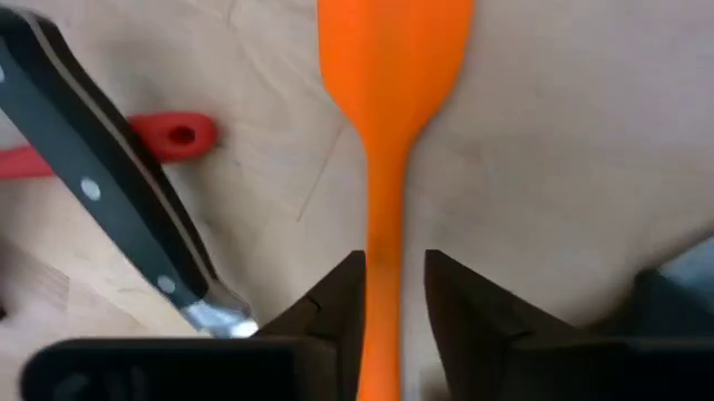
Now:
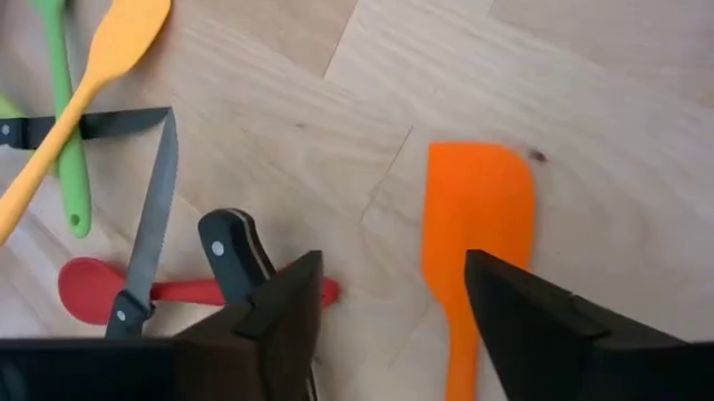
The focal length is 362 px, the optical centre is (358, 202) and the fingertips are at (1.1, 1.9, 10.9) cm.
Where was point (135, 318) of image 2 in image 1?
out of view
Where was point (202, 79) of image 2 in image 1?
out of view
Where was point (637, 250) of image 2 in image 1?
out of view
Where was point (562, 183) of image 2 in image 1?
out of view
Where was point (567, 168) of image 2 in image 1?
out of view
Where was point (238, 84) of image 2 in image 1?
out of view
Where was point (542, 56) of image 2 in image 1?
out of view
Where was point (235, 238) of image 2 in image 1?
[19, 54]
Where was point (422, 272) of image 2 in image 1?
[324, 86]
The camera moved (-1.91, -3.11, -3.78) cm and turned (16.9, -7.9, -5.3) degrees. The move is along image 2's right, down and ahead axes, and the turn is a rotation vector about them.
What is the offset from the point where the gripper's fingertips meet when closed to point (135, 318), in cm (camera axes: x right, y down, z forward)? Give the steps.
In image 1: out of view, so can't triangulate
Depth by eye ≈ 19.2 cm
Right of the camera ≈ -12.0 cm
Down from the camera ≈ 6.2 cm
From the fingertips = (right, down, depth) - fingertips = (-12.0, 6.2, 19.2) - (1.1, 1.9, 10.9) = (-13.1, 4.3, 8.3) cm
Would the fingertips close on that exact spot? no
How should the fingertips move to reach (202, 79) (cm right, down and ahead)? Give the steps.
In image 1: out of view, so can't triangulate
Depth by eye ≈ 19.0 cm
Right of the camera = (x - centre x) × depth / focal length = (202 - 358) × 19.0 / 362 = -8.2 cm
Down from the camera = (y - centre y) × depth / focal length = (79 - 202) × 19.0 / 362 = -6.5 cm
From the fingertips = (right, down, depth) - fingertips = (-8.2, -6.5, 19.0) - (1.1, 1.9, 10.9) = (-9.3, -8.4, 8.1) cm
Would the fingertips close on that exact spot? no
